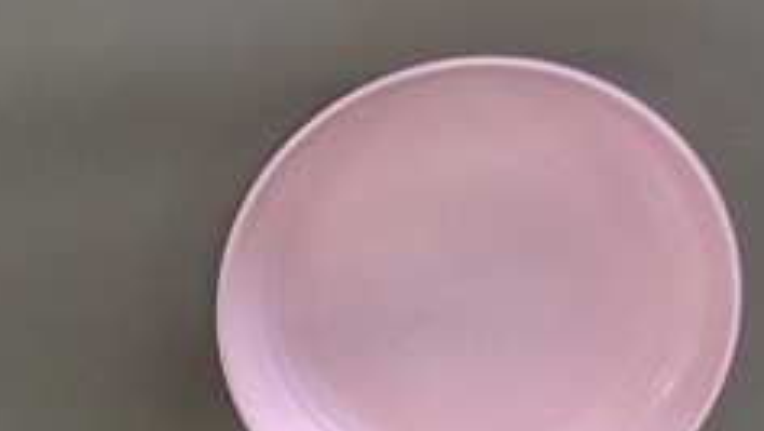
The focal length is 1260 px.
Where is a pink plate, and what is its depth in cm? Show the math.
Position in the image: (480, 302)
Endpoints: (218, 304), (739, 304)
Apparent size = 739 - 218 = 521 px
Physical size: about 19.8 cm
Depth = focal length * physical size / apparent size = 1260 * 19.8 / 521 = 47.9 cm
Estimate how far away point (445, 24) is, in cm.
46.7
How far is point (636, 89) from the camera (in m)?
0.48
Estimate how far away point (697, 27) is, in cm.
47.0
